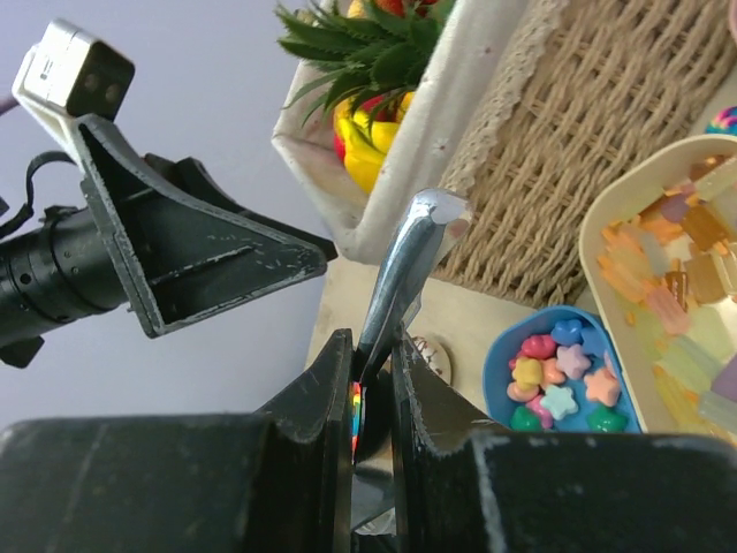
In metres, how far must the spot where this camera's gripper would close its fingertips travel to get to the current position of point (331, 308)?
0.529

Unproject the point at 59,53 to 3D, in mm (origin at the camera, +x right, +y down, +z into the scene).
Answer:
(-157, -114, 221)

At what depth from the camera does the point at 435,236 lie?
100mm

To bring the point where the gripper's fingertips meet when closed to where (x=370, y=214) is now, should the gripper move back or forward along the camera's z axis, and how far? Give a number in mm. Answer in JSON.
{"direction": "forward", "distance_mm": 86}

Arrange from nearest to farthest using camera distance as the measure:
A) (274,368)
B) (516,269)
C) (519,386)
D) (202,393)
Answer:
(516,269) → (519,386) → (202,393) → (274,368)

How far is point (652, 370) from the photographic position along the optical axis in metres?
0.258

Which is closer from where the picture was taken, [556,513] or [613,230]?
[556,513]

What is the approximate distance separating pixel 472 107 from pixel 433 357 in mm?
247

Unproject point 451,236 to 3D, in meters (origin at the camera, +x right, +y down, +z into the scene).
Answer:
(0.017, -0.011, 0.102)

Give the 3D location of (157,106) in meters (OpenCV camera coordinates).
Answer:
(-0.300, -0.241, 0.611)

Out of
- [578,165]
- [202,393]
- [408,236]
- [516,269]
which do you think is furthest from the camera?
[202,393]

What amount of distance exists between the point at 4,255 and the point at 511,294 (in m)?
0.294

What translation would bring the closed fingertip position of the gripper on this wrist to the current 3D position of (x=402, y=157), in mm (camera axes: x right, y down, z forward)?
(14, -80, 73)

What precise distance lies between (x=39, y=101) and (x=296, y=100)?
0.224m

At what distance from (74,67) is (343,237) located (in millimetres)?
157

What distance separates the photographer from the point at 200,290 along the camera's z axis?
212 millimetres

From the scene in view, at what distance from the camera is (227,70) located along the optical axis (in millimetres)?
646

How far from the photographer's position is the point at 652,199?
0.267 meters

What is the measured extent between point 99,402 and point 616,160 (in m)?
0.681

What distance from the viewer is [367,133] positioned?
338 mm

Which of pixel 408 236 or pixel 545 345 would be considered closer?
pixel 408 236

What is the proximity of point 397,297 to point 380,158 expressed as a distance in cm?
23.3

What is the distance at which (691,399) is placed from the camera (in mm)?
241

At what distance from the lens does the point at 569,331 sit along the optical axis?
0.300m

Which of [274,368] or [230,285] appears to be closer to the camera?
[230,285]

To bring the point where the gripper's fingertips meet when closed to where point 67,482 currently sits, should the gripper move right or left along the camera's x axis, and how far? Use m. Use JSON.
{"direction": "left", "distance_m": 0.020}

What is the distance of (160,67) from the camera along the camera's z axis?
607 mm
